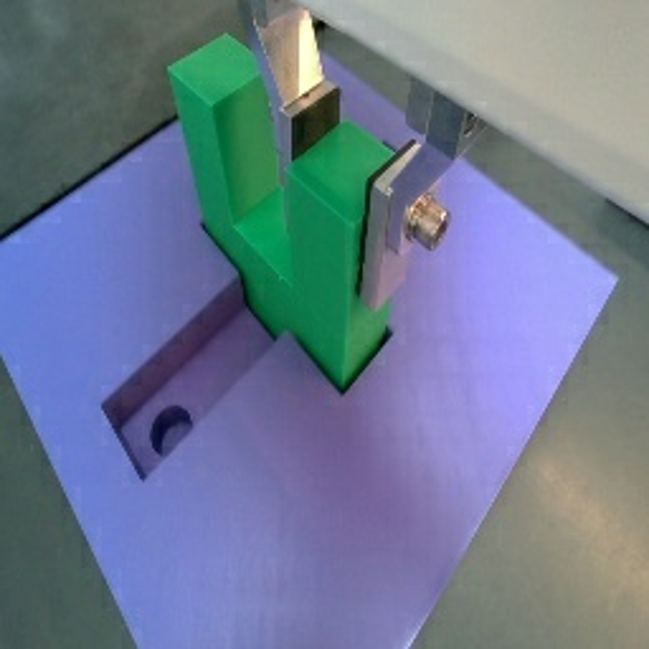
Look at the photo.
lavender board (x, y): (x=460, y=432)
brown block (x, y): not in the image
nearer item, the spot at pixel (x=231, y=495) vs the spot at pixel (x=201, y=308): the spot at pixel (x=231, y=495)
